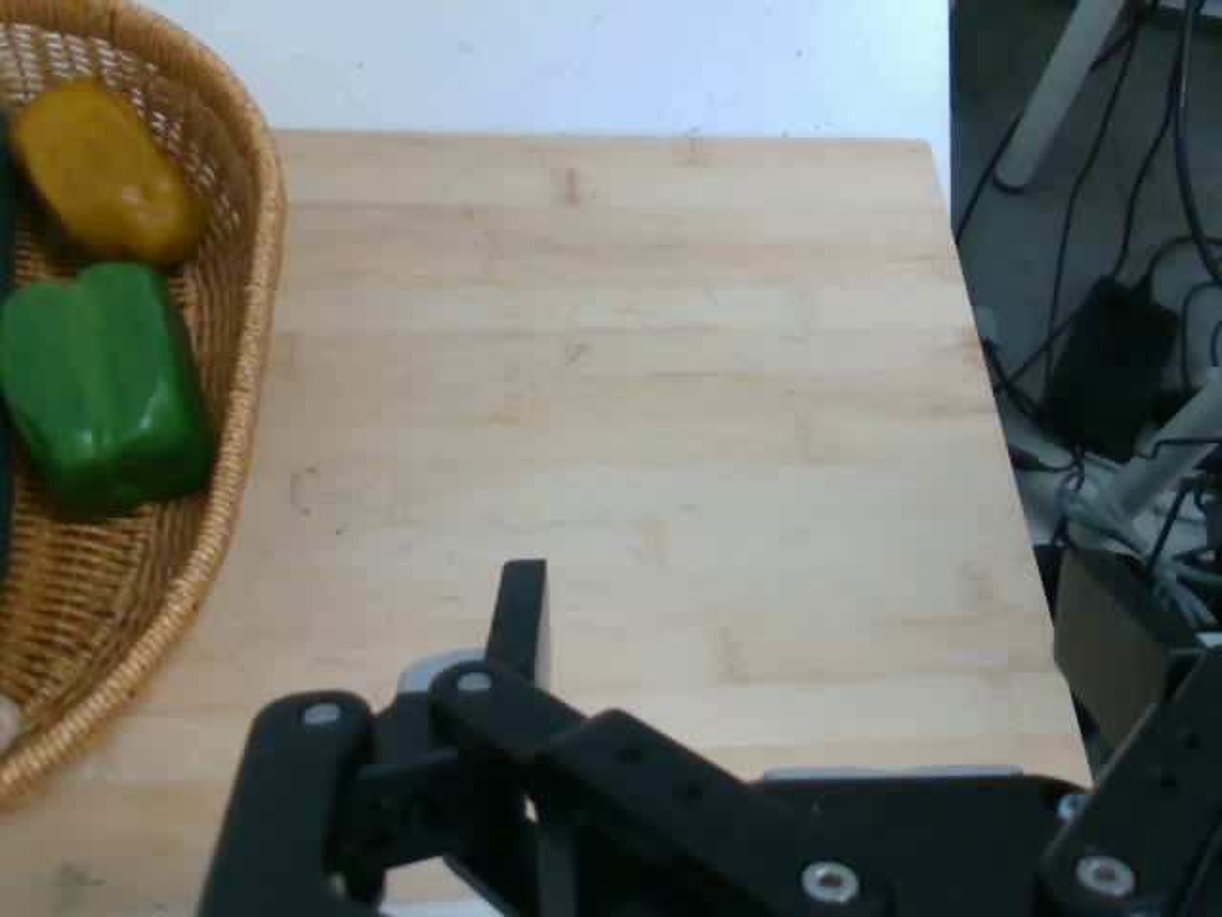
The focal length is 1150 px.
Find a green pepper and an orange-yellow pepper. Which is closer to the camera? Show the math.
Green pepper: pixel (100, 390), depth ≈ 41.0 cm
Orange-yellow pepper: pixel (104, 170), depth ≈ 47.1 cm
Compare the depths: 41.0 < 47.1
Closer to the camera: green pepper
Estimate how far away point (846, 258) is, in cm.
56.3
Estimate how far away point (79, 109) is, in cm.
48.2
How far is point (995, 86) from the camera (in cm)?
158.0
